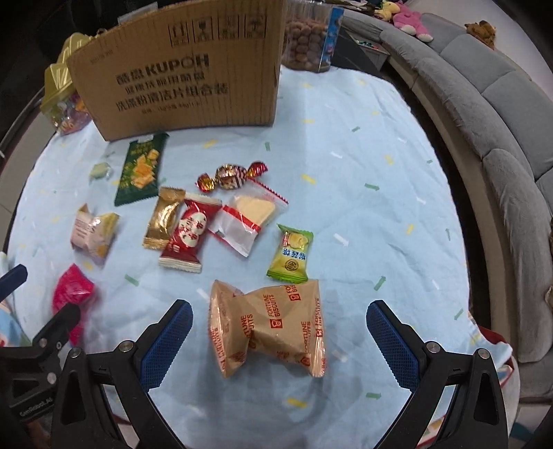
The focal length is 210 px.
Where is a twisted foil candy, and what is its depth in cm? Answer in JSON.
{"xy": [229, 177], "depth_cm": 17.0}
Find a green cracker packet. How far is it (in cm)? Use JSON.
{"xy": [139, 175], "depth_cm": 17.3}
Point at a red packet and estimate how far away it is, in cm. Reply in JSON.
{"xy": [179, 255], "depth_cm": 14.7}
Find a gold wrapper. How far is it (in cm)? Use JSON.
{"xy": [162, 222], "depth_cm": 16.0}
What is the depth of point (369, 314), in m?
0.106
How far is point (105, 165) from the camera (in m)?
0.180
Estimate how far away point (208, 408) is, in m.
0.115
